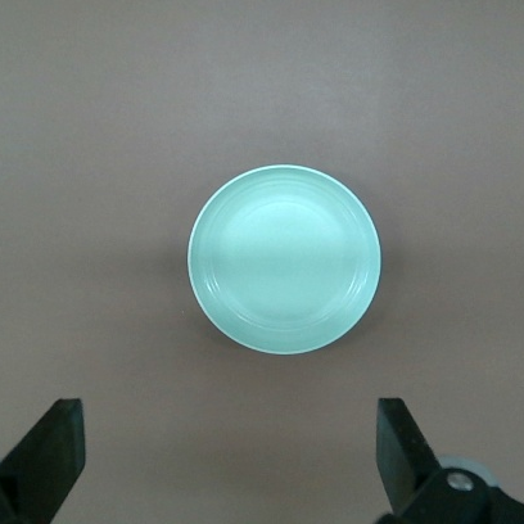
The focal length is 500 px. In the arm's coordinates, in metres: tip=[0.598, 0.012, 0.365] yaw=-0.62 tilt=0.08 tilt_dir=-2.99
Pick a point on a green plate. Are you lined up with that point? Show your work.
Green plate: at (283, 247)
Spot straight below the gripper: (272, 231)
Offset right in the image ≈ 0.011 m
Offset up in the image ≈ -0.018 m
Image right, in the arm's axes = (cos(yaw), sin(yaw)) = (cos(-0.62), sin(-0.62)) = (0.814, -0.581)
Image up, in the arm's axes = (-sin(yaw), cos(yaw)) = (0.581, 0.814)
Move = offset right × image right + offset up × image up = 0.011 × (0.814, -0.581) + (-0.018) × (0.581, 0.814) = (-0.002, -0.021) m
Goal = tip + move = (0.598, 0.012) + (-0.002, -0.021) = (0.596, -0.009) m
Length of the move = √((-0.002)² + (-0.021)²) = 0.021 m
Lined up (within 0.02 m)? 0.021 ≥ 0.02, so no
